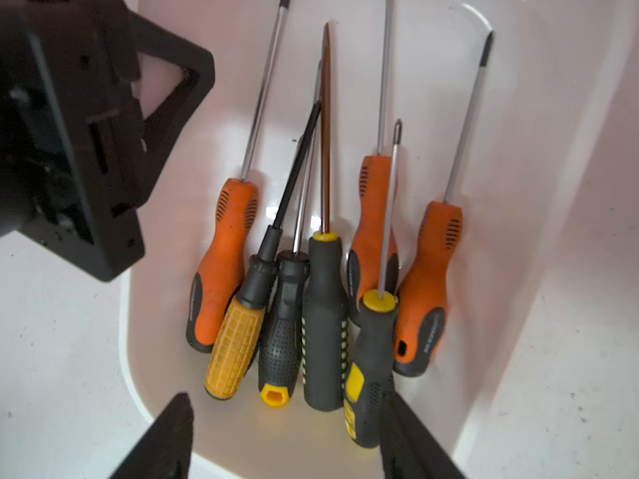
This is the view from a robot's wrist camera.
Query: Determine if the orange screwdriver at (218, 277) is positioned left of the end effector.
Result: yes
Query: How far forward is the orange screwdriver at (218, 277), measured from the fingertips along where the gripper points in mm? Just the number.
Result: 98
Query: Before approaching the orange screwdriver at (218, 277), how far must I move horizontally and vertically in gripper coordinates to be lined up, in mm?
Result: 44 left / 30 down
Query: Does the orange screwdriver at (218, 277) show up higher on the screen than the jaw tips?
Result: yes
